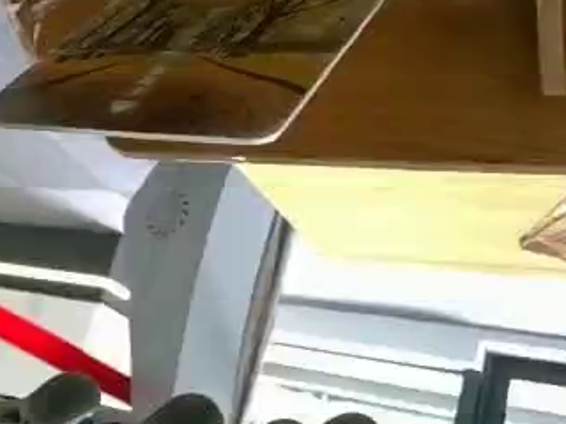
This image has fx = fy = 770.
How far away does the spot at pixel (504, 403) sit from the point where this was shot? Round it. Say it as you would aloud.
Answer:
twelve feet
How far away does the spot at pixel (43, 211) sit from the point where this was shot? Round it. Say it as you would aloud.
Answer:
twelve feet
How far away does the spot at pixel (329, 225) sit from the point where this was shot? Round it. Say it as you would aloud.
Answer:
two feet
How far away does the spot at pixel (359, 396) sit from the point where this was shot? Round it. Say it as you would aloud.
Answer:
fourteen feet
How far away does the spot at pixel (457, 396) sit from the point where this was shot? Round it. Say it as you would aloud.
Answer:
thirteen feet
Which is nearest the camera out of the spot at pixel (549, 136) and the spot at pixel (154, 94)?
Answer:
the spot at pixel (154, 94)
